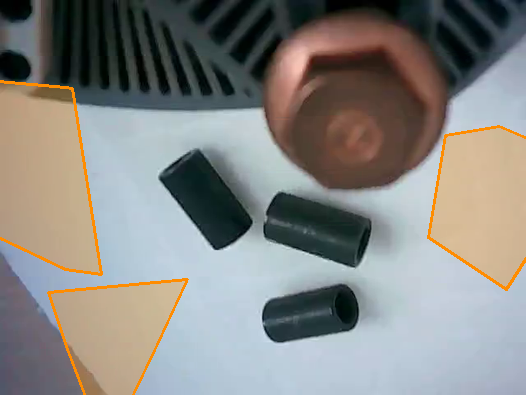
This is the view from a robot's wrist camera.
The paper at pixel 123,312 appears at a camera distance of 19.2 cm.
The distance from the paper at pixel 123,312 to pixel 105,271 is 2.3 cm.
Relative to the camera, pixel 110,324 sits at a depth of 19.0 cm.
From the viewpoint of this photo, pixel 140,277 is 19.6 cm away.
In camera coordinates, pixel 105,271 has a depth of 19.1 cm.
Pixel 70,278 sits 18.6 cm from the camera.
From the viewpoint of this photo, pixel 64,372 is 17.7 cm away.
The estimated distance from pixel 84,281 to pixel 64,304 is 1.4 cm.
